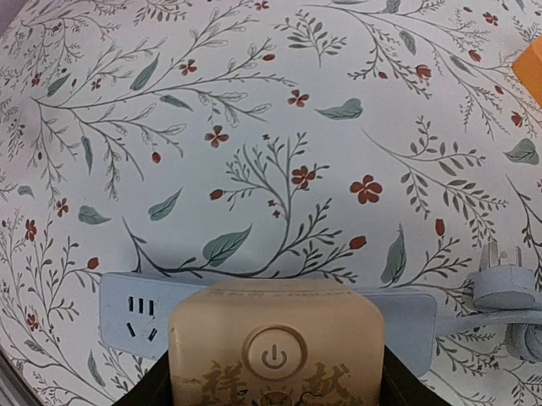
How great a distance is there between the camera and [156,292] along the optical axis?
0.122 metres

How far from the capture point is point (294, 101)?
16.8 cm

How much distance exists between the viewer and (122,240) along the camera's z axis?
167 mm

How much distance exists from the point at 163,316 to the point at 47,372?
166 millimetres

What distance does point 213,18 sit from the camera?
19.0 cm

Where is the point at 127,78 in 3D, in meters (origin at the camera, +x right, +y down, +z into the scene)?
(-0.112, -0.095, 0.190)

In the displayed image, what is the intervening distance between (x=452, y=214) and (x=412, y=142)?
4.8 centimetres

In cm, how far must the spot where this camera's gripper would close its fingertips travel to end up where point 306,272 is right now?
6.1

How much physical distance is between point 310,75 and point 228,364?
16.4 centimetres

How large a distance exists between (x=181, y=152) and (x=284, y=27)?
0.373ft

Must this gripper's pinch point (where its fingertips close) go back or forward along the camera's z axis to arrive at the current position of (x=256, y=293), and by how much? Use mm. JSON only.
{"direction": "back", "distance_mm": 19}

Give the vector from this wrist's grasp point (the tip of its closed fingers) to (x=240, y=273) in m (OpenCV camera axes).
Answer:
(-0.019, -0.013, 0.061)

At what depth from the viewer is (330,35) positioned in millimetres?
173

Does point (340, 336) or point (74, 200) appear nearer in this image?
point (340, 336)

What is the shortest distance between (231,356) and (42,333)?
21.3 cm

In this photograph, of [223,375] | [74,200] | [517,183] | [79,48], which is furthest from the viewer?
[79,48]

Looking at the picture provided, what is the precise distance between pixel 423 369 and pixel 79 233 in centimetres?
22.4

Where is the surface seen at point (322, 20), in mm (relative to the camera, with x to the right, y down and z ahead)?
(36, -129, 177)

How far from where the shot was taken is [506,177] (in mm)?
142

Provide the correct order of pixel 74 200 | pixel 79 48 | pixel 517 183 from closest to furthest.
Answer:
1. pixel 517 183
2. pixel 74 200
3. pixel 79 48

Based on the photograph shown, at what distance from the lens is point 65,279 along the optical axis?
16.8cm

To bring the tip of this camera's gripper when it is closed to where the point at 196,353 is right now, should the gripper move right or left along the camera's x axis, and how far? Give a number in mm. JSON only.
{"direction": "left", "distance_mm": 20}

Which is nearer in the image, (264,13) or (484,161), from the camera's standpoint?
(484,161)

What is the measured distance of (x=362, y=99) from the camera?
0.162 meters

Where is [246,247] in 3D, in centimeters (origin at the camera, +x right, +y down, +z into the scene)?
(-1.4, 2.5, 15.6)

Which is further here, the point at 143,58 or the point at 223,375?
the point at 143,58

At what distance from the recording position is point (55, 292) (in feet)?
0.551
